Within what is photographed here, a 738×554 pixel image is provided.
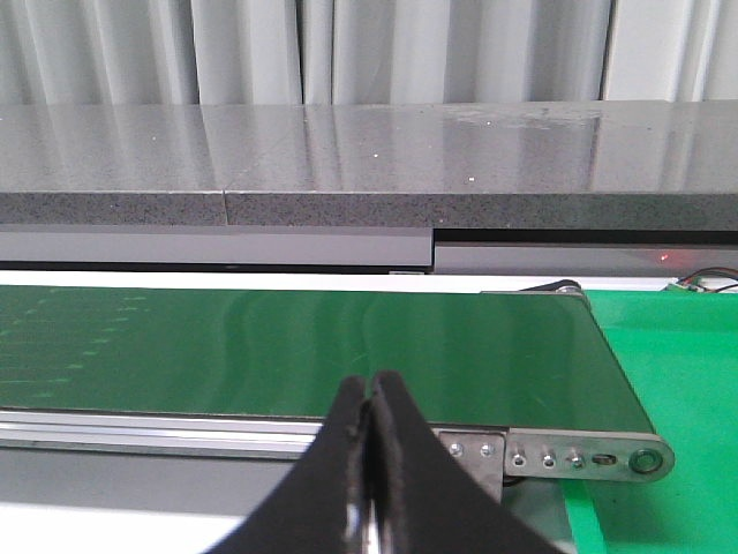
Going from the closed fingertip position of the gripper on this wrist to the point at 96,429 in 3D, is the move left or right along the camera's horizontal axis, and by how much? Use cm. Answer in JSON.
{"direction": "left", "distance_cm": 15.2}

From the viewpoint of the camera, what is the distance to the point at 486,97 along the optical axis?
1.171 metres

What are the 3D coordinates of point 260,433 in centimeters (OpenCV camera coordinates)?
(-5.7, 9.2, 30.8)

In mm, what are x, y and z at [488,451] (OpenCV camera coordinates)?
(63, 97, 293)

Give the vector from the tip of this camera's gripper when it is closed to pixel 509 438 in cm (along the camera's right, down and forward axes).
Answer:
(7.0, 5.7, 17.3)

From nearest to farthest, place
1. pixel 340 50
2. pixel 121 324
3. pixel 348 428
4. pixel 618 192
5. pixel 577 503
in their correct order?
pixel 348 428 < pixel 577 503 < pixel 121 324 < pixel 618 192 < pixel 340 50

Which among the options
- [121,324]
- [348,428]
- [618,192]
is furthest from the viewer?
[618,192]

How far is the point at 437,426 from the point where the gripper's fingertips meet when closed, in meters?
0.192

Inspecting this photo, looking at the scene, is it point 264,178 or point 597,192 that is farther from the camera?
point 264,178

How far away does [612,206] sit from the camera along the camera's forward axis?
0.565 meters

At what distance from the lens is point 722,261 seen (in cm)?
59.4

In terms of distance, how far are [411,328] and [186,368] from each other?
0.146m

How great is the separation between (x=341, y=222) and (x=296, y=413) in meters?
0.317

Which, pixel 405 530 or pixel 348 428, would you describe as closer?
pixel 405 530

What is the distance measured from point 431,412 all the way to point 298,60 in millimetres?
993

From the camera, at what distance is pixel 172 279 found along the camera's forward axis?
24.81 inches

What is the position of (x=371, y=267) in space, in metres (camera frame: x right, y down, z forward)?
(0.008, 0.004, 0.635)

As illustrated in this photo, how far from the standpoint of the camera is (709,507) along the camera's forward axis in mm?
325

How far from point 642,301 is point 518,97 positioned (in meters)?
0.737

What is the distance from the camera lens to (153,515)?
337 mm

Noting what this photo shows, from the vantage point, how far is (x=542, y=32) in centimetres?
109.9

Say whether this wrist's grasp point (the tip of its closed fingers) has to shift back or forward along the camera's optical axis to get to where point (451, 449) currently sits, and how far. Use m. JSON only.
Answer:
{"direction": "forward", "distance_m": 0.179}

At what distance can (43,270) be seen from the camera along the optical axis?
0.669 metres

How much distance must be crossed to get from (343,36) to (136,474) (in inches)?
36.96

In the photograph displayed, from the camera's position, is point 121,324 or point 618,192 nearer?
point 121,324

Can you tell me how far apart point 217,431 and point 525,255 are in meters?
0.406

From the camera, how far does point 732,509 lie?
1.059ft
